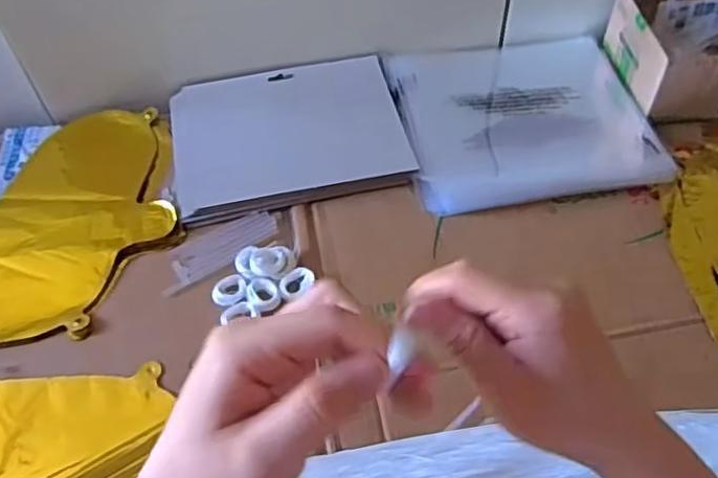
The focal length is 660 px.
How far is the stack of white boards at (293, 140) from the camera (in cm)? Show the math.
Edge pixels: (172, 183), (407, 134)
Physical size ≈ 21.9 cm
Apparent size = √((407 - 172)² + (183 - 134)²) = 240 px
Depth = focal length · physical size / apparent size = 660 · 21.9 / 240 = 60.2 cm
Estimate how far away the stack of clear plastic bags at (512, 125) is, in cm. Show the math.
Edge pixels: (420, 193), (672, 156)
Physical size ≈ 23.7 cm
Apparent size = √((672 - 420)² + (193 - 156)²) = 255 px
Depth = focal length · physical size / apparent size = 660 · 23.7 / 255 = 61.3 cm
